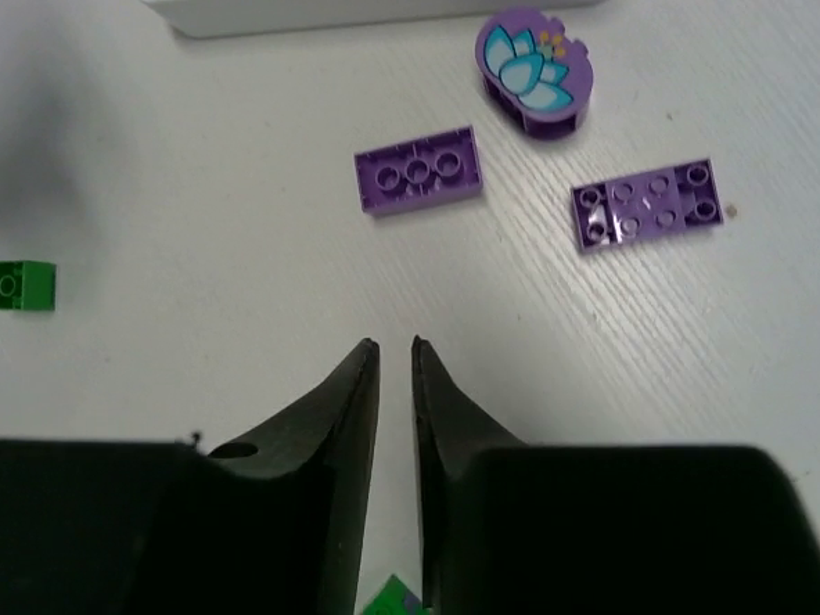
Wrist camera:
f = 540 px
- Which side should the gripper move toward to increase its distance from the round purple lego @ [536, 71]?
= left
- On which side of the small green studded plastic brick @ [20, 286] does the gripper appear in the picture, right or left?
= right
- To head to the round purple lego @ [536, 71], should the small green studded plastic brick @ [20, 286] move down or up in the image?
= up
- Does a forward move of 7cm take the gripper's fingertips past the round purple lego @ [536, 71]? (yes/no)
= No
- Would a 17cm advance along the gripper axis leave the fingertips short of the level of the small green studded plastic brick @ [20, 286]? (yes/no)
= No
